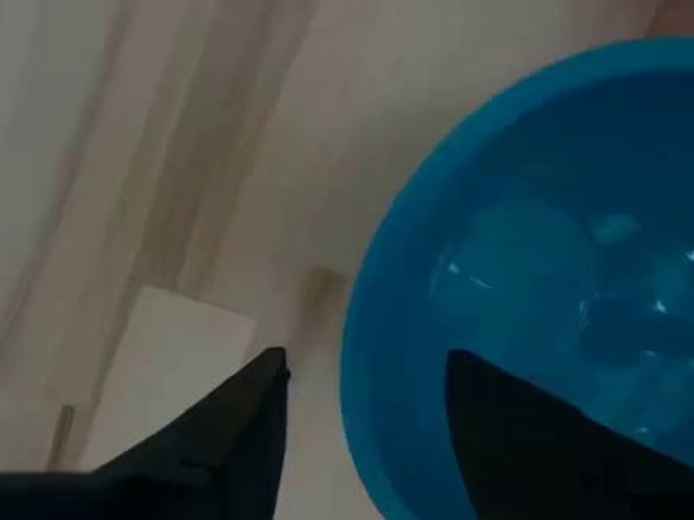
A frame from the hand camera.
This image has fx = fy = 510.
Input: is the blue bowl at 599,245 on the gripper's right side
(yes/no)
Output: yes
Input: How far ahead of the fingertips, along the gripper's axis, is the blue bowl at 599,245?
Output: 7.9cm
